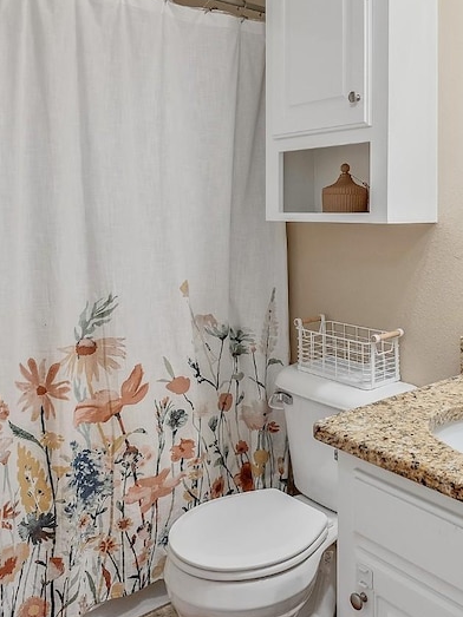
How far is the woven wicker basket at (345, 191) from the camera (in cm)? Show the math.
Opposite edges: (345, 163), (345, 213)
True size ~ 13.9 cm
Size in pixels = 213 - 163 = 50 px
Focal length ~ 630 px
Depth = focal length * true size / size in pixels = 630 * 13.9 / 50 = 175.1 cm
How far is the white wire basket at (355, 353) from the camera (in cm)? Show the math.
Opposite edges: (296, 344), (399, 362)
True size ~ 32.3 cm
Size in pixels = sqrt((399 - 296)**2 + (362 - 344)**2) = 105 px
Depth = focal length * true size / size in pixels = 630 * 32.3 / 105 = 193.8 cm
